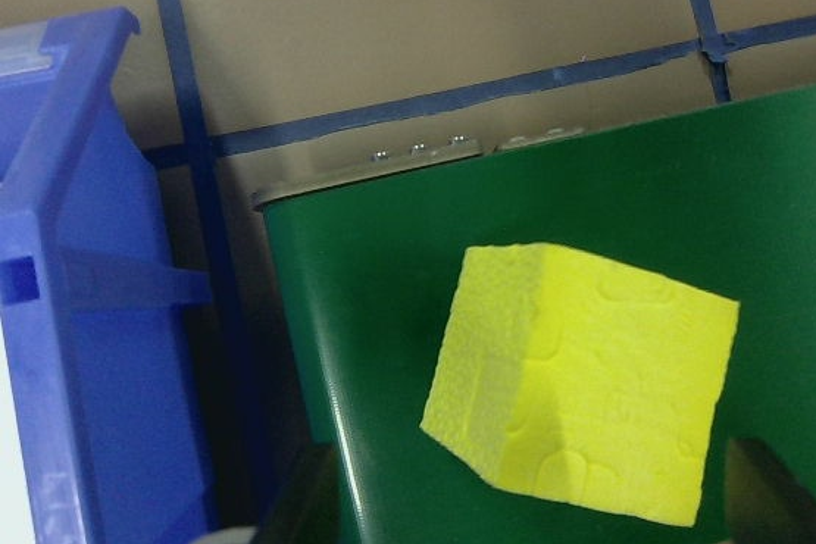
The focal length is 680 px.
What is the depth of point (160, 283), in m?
0.240
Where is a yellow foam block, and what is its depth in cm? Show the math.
Position in the image: (580, 377)
Endpoints: (552, 498), (603, 258)
Apparent size = sqrt((603 - 552)**2 + (498 - 258)**2) = 245 px
Actual size ~ 5.9 cm
Distance from the camera = focal length * actual size / apparent size = 680 * 5.9 / 245 = 16.4 cm
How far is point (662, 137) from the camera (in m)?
0.248
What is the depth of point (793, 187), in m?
0.248
